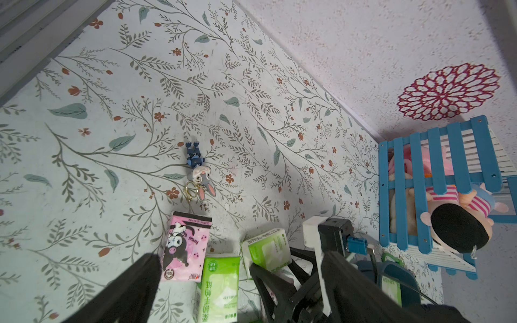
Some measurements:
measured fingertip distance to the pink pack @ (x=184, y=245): 15.8 cm
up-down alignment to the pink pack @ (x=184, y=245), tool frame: down 10.3 cm
